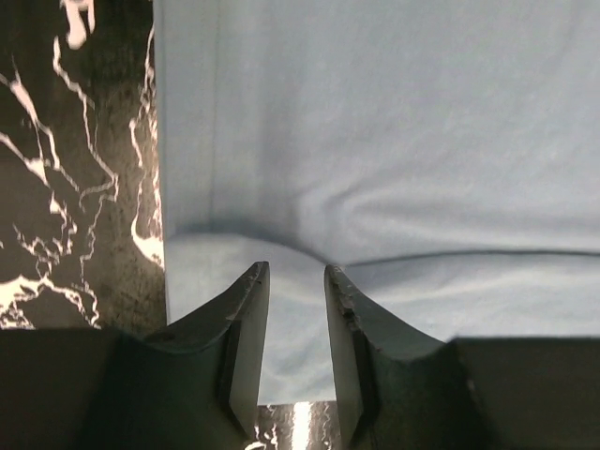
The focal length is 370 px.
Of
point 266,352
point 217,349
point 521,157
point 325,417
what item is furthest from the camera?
point 325,417

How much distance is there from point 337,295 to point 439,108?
128 millimetres

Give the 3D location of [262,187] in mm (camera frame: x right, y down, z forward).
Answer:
(-20, -21, 190)

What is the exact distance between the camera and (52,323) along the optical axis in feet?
0.673

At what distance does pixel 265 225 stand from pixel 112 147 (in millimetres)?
85

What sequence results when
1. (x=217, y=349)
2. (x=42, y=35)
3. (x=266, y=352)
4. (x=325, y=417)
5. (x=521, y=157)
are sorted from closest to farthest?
(x=217, y=349)
(x=42, y=35)
(x=521, y=157)
(x=266, y=352)
(x=325, y=417)

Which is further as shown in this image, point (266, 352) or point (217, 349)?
point (266, 352)

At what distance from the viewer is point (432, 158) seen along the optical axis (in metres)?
0.195

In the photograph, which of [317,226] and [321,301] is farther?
[321,301]

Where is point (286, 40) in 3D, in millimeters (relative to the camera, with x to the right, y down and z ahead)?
(-7, -87, 169)

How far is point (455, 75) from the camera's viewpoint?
0.183m

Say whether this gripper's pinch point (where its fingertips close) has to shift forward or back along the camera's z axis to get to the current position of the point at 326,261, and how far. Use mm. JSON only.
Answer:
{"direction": "forward", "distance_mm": 57}

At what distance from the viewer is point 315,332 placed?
226 millimetres

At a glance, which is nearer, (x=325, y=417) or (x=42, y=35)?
(x=42, y=35)

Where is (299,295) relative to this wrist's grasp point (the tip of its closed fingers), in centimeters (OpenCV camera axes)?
(0.1, 2.0, 6.6)

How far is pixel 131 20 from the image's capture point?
6.32 inches

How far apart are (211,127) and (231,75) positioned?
0.085 ft

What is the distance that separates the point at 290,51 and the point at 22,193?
0.149 metres

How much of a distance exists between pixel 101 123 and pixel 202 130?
0.047 m

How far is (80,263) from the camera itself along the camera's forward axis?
195 mm

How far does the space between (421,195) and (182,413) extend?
17.7 cm

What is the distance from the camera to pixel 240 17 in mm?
164

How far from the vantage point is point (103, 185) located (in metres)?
0.183

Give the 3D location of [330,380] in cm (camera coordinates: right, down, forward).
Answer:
(1.9, 10.1, 24.2)

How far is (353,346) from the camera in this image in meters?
0.072

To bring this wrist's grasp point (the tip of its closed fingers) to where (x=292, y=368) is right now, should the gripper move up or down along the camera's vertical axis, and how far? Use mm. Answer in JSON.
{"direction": "down", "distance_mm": 71}

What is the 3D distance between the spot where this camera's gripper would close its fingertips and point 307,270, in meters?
0.060
